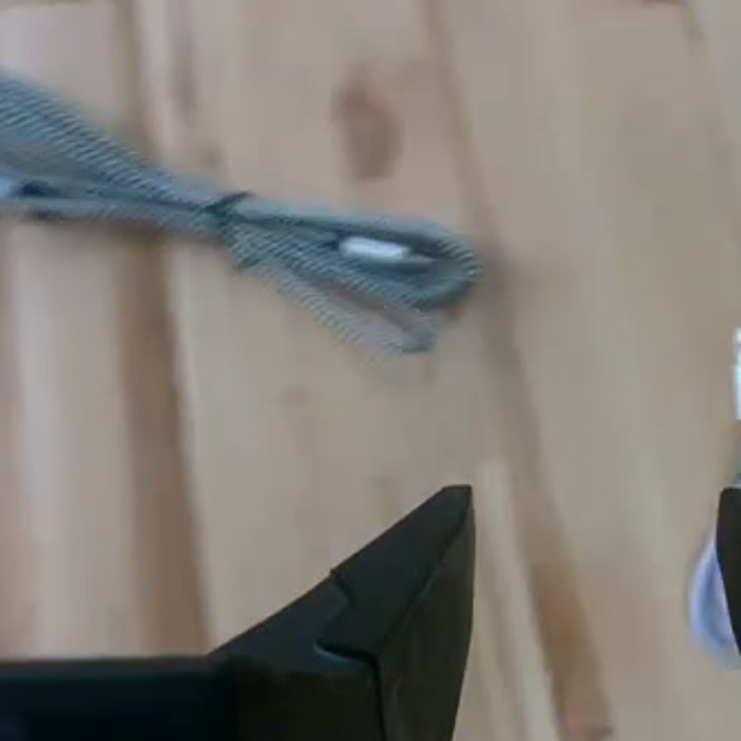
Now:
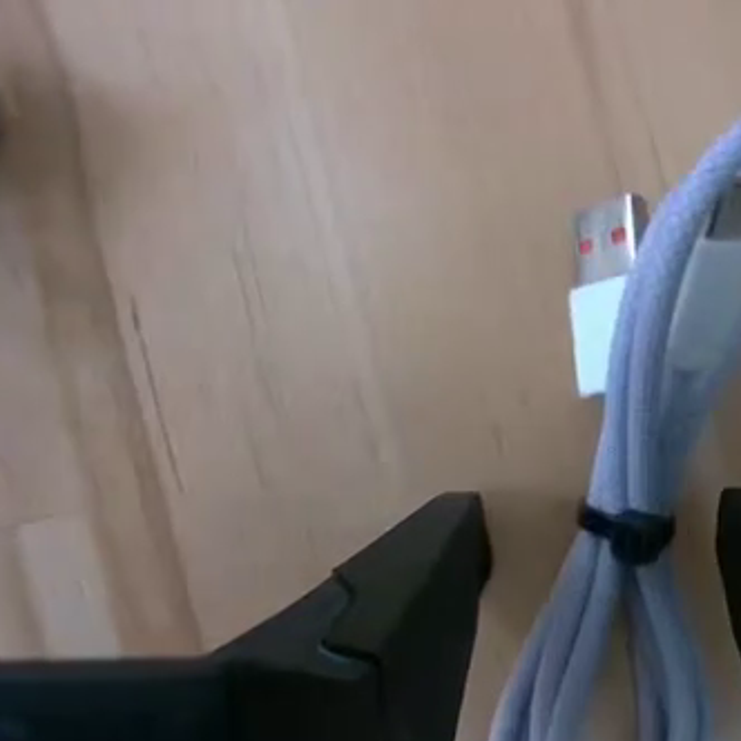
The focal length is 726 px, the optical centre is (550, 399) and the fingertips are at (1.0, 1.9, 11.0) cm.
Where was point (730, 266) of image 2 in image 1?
out of view
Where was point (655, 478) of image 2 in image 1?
out of view
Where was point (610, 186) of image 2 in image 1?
out of view
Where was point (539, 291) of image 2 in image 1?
[712, 371]
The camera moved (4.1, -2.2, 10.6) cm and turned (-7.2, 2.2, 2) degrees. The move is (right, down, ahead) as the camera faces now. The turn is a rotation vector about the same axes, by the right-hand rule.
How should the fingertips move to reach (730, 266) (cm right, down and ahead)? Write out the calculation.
In image 1: out of view, so can't triangulate
Depth ≈ 9.4 cm
Right of the camera = (x - centre x) · depth / focal length = (730 - 550) · 9.4 / 726 = 2.3 cm
Down from the camera = (y - centre y) · depth / focal length = (266 - 399) · 9.4 / 726 = -1.7 cm
Offset = (right, down, depth) - fingertips = (2.3, -1.7, 9.4) - (1.0, 1.9, 11.0) = (1.3, -3.6, -1.6) cm
Between the fingers? no
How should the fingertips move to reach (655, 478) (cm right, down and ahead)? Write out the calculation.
In image 1: out of view, so can't triangulate
Depth ≈ 9.2 cm
Right of the camera = (x - centre x) · depth / focal length = (655 - 550) · 9.2 / 726 = 1.3 cm
Down from the camera = (y - centre y) · depth / focal length = (478 - 399) · 9.2 / 726 = 1.0 cm
Offset = (right, down, depth) - fingertips = (1.3, 1.0, 9.2) - (1.0, 1.9, 11.0) = (0.3, -0.9, -1.8) cm
Between the fingers? maybe
